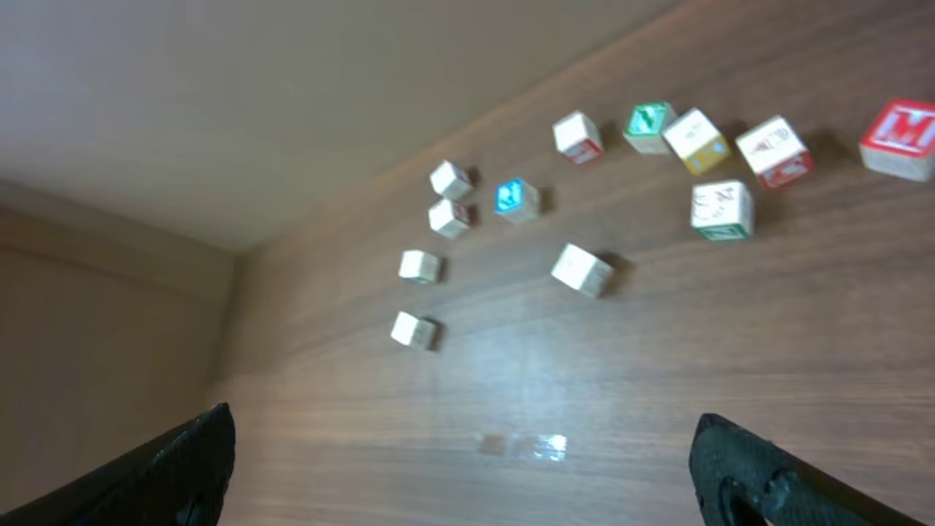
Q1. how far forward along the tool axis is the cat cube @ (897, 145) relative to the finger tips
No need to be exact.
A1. Around 0.19 m.

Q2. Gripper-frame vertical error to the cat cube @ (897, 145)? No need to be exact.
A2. 0.02 m up.

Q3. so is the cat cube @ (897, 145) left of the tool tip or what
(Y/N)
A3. N.

